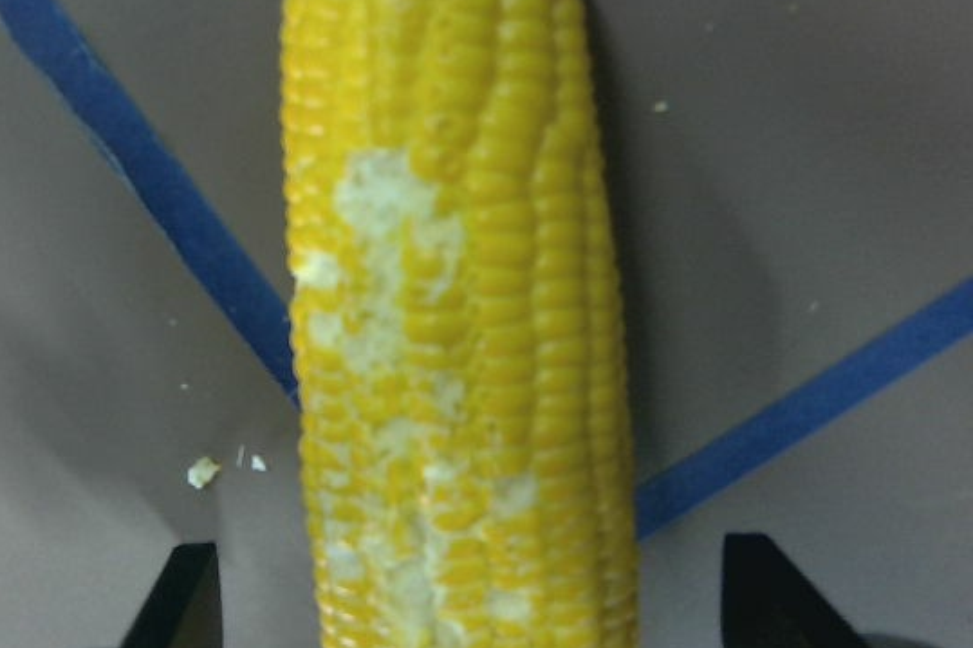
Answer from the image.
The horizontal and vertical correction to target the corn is 1 cm to the left and 6 cm up.
